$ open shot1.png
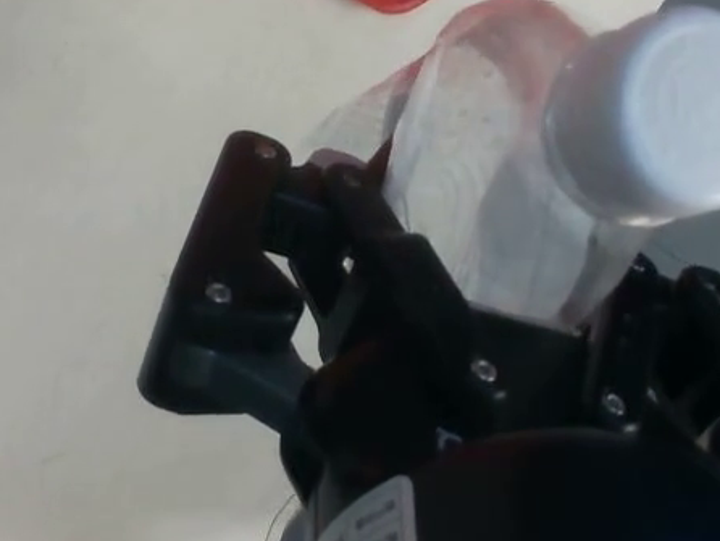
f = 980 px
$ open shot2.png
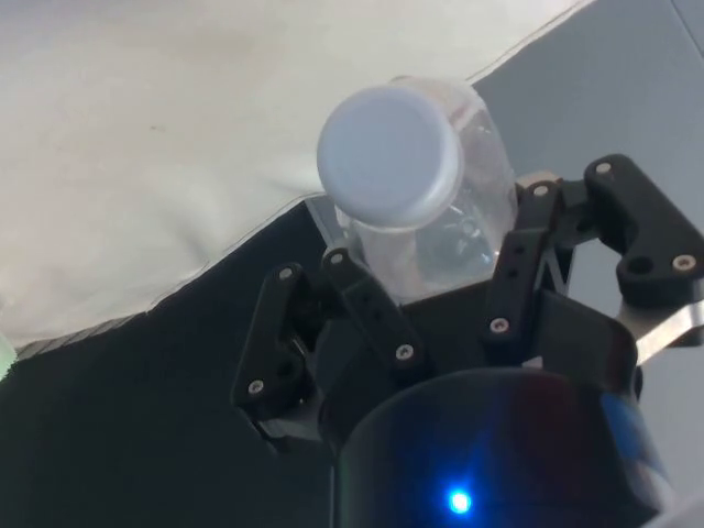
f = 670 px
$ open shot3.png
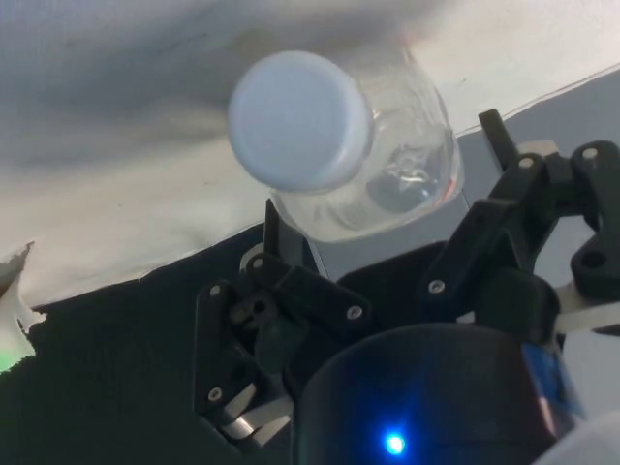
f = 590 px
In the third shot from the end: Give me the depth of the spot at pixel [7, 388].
51.4 centimeters
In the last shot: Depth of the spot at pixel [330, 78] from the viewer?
13.1 centimeters
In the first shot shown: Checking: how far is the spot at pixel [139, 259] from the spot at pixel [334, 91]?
13.8 centimeters
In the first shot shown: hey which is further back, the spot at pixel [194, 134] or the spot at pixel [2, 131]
the spot at pixel [194, 134]
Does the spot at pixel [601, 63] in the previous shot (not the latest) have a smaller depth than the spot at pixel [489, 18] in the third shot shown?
no
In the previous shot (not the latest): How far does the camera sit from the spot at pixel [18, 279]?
54.4 centimeters
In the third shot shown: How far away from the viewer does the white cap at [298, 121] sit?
13.4 centimeters
